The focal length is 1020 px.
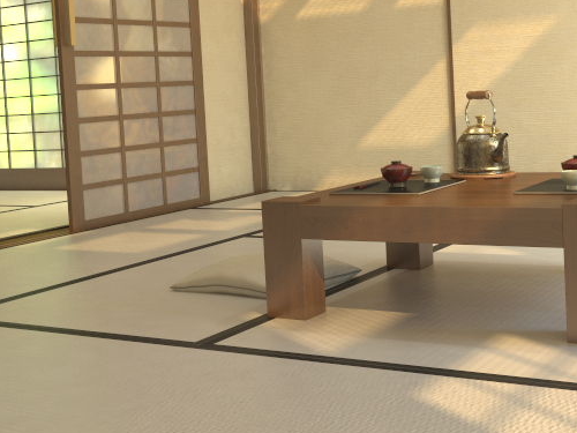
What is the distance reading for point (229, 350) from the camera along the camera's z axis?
2.72m

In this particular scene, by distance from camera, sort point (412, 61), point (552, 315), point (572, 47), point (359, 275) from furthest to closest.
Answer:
point (412, 61), point (572, 47), point (359, 275), point (552, 315)

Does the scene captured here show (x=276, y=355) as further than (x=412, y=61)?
No

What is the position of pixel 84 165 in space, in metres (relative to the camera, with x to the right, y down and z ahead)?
(-1.10, -0.27, 5.45)

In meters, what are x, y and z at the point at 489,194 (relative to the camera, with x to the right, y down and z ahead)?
(0.58, -0.07, 3.03)

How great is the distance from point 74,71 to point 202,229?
3.61ft

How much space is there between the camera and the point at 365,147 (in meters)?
6.84

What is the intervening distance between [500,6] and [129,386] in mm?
4499

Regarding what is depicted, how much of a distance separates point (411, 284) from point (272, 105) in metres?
3.78

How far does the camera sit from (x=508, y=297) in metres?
3.25

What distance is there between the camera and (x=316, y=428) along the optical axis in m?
2.07

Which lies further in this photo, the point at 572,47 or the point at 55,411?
the point at 572,47

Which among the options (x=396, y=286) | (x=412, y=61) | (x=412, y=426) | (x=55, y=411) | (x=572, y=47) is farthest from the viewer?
(x=412, y=61)

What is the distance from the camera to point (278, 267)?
3.06 m

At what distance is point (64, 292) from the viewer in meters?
3.64

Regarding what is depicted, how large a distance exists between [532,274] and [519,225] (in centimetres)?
97

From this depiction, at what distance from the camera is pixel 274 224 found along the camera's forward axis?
120 inches

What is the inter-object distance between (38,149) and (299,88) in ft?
8.15

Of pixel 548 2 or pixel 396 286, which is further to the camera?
pixel 548 2

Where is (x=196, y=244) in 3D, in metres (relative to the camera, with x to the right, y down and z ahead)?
(-0.42, 0.13, 4.70)

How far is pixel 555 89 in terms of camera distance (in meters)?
6.17

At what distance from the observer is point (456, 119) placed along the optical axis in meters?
6.48

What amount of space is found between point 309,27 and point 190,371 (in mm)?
4708
